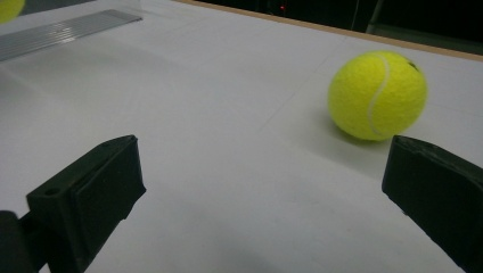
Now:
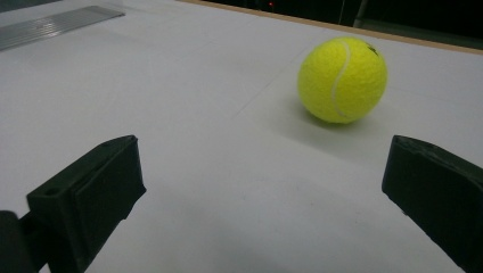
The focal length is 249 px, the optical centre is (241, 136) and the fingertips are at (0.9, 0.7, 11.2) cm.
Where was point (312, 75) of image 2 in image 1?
[347, 91]
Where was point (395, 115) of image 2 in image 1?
[429, 132]
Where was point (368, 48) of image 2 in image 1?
[408, 64]
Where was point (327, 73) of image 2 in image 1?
[364, 89]
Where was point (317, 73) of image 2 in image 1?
[352, 89]
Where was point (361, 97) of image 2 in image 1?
[400, 115]
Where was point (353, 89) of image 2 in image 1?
[392, 107]
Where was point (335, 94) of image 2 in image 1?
[372, 112]
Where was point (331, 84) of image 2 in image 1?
[368, 101]
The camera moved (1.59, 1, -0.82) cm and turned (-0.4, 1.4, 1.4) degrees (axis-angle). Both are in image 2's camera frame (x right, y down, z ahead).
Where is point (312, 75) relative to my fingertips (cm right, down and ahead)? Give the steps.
In image 1: (347, 91)
Lens distortion: small
With the camera's turn undone = (347, 91) rotated by (0.4, -1.4, -1.4) degrees = (339, 87)
Disparity in x = 339 - 312 = 27 px
Pixels from centre = 339 - 241 = 98 px
Depth = (focal length * move right - pixels from centre * move ahead) / disparity = (249 * 1.59 - 98 * (-0.82)) / 27 = (395.91 - (-80.36)) / 27 = 476.27 / 27 = 17.6 cm
Right of the camera = (x - centre x) * depth / focal length = (312 - 241) * 17.6 / 249 = 5.0 cm
Down from the camera = (y - centre y) * depth / focal length = (75 - 136) * 17.6 / 249 = -4.3 cm
Offset = (right, down, depth) - fingertips = (5.0, -4.3, 17.6) - (0.9, 0.7, 11.2) = (4.1, -5.0, 6.4) cm
Is that point where the fingertips would close? no
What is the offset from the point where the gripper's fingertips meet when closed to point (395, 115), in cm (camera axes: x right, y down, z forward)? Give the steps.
In image 1: (429, 132)
Lens distortion: small
With the camera's turn undone = (429, 132) rotated by (0.4, -1.4, -1.4) degrees = (419, 126)
Disparity in x = 419 - 395 = 24 px
Pixels from centre = 419 - 241 = 178 px
Depth = (focal length * move right - pixels from centre * move ahead) / disparity = (249 * 1.59 - 178 * (-0.82)) / 24 = (395.91 - (-145.96)) / 24 = 541.87 / 24 = 22.6 cm
Right of the camera: about 14.2 cm
Down from the camera: about -1.9 cm
Offset = (right, down, depth) - fingertips = (14.2, -1.9, 22.6) - (0.9, 0.7, 11.2) = (13.3, -2.6, 11.4) cm
Is that point where the fingertips would close? no
